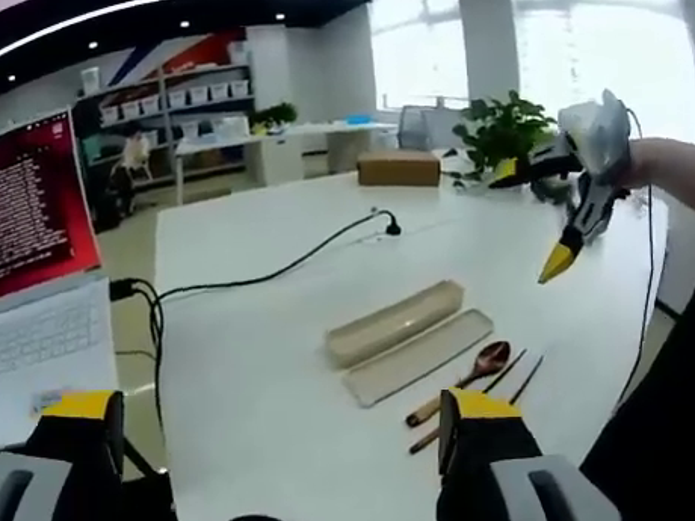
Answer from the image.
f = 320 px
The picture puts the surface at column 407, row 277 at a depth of 558 mm.
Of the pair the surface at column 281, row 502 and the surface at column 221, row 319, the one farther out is the surface at column 221, row 319.
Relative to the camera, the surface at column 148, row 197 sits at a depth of 3685 mm.
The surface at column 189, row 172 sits 3900 mm from the camera.
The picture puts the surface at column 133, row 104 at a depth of 3413 mm.
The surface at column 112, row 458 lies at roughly 60 mm from the camera.
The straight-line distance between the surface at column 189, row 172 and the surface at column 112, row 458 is 4540 mm.
